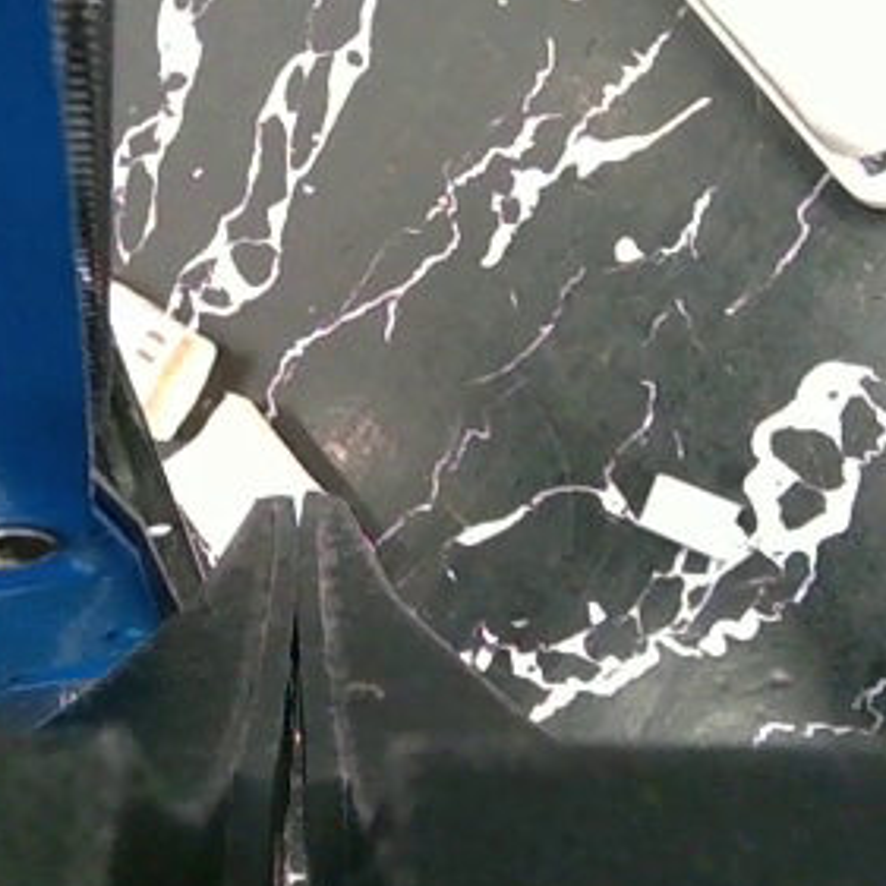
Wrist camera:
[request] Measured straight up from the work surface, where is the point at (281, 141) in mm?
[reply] 0 millimeters
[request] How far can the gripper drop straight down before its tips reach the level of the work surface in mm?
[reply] 148 millimeters
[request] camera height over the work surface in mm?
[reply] 276 millimeters
